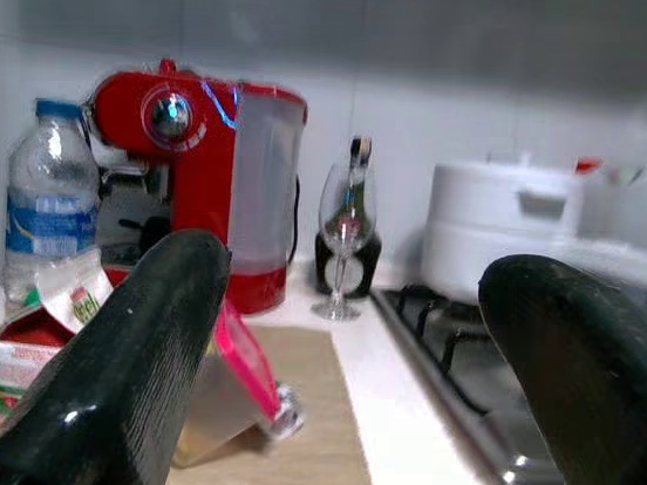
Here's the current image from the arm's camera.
From where this photo was taken, how far away is the packet @ [233, 383]? Roughly is fine.
Answer: 11 inches from the camera.
What is the distance between the camera and point [34, 154]? Roughly is fine.
Answer: 13 inches from the camera.
At what distance from the camera does point [40, 148] appear? Roughly is fine.
Answer: It's roughly 13 inches from the lens.
depth from camera for point [428, 321]
Roughly is fine.
Answer: The depth is 23 inches.
More than 30 inches between the camera and point [367, 353]?
Answer: No
